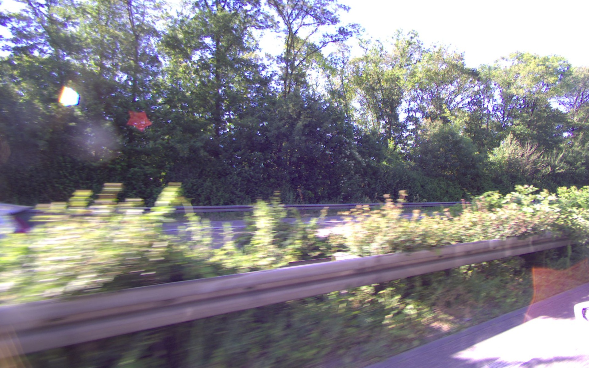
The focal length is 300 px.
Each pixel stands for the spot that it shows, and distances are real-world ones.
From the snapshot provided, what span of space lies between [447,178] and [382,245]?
3099cm

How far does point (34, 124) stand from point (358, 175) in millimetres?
20664

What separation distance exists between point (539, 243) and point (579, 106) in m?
71.4

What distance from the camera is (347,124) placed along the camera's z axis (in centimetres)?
2848

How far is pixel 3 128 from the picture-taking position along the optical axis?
13.6 m

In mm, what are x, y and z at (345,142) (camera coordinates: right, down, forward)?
(3957, -3437, 24581)

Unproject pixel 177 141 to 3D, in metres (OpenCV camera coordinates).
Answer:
(-6.63, -2.39, 16.81)

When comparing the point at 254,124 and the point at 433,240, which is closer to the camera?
the point at 433,240

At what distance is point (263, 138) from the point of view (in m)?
22.1

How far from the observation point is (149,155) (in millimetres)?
17798

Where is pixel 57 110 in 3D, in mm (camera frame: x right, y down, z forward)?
(-11905, -3635, 15043)

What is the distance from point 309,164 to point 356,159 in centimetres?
404

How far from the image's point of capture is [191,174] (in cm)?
1859

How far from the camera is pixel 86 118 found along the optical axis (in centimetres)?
1558

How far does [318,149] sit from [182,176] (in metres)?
9.98

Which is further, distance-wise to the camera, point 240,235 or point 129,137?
point 129,137

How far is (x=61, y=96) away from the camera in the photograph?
1513 centimetres

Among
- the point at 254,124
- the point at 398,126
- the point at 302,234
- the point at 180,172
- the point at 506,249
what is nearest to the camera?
the point at 302,234

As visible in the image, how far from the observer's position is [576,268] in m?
5.21

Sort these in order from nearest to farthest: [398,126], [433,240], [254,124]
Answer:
[433,240] < [254,124] < [398,126]

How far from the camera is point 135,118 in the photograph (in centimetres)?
1729

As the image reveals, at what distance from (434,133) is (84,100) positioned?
31.0 m

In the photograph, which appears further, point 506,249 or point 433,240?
point 506,249
